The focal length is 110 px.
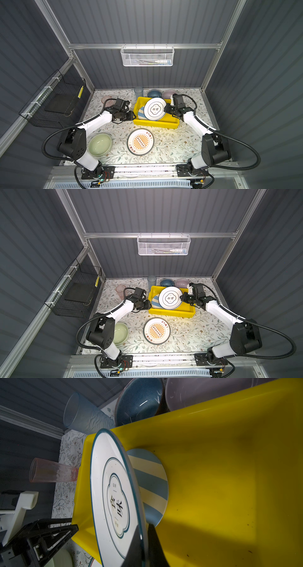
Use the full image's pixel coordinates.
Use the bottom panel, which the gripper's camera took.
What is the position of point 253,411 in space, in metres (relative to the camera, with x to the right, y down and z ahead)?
(0.122, -0.062, 0.120)

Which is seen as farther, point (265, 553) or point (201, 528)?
point (201, 528)

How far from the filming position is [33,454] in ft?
1.899

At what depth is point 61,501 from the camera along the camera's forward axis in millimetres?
535

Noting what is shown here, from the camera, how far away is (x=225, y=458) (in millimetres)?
186

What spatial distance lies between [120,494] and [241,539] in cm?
19.3

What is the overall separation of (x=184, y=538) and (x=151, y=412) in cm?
29.3

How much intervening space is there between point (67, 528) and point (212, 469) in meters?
0.325

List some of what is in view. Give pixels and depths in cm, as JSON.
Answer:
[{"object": "white plate", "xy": [112, 492], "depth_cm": 16.4}]

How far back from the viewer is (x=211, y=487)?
191 millimetres

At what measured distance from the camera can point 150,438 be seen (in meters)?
0.219

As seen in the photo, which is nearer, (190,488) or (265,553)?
(265,553)

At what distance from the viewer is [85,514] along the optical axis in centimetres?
27.9

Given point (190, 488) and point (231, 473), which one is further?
point (190, 488)

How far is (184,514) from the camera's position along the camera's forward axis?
0.688ft

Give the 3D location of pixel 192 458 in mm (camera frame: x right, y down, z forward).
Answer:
(95, -23, 216)

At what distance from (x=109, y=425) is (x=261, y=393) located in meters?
0.311

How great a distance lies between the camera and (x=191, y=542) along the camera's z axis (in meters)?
0.196
